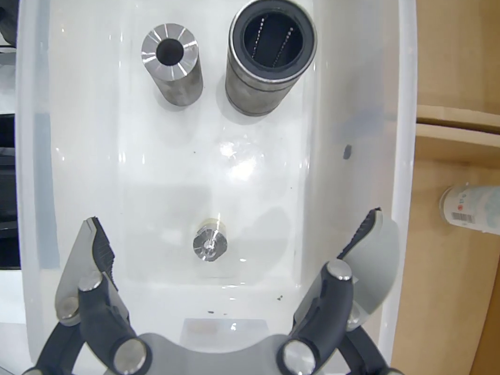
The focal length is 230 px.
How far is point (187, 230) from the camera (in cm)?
21.1
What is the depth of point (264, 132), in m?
0.203
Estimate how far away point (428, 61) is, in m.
0.196
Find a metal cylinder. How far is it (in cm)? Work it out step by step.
Position in the image: (170, 51)
Opposite edges: (146, 68), (199, 61)
Apparent size = sqrt((199 - 146)**2 + (68 - 61)**2) = 53 px
Real size ~ 3.6 cm
Depth = focal length * real size / apparent size = 230 * 3.6 / 53 = 15.6 cm
